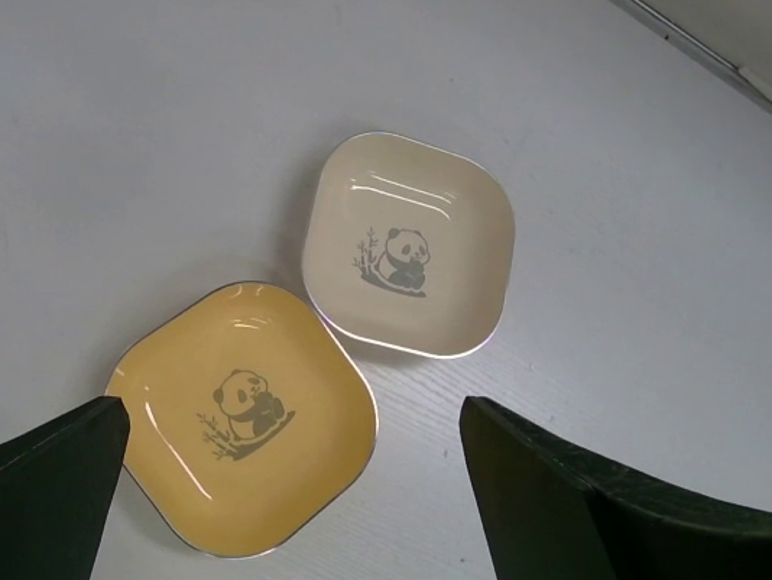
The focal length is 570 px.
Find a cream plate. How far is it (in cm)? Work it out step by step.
Location: (411, 237)
Edge pixels: (311, 222), (510, 269)
Span in the image = sqrt((510 - 311)^2 + (269 - 222)^2) = 204 px
True span: about 14.7 cm
Distance from the camera = focal length * true span / span in the image = 570 * 14.7 / 204 = 41.1 cm
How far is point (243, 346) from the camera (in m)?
0.355
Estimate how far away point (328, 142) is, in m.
0.399
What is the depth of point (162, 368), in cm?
33.5
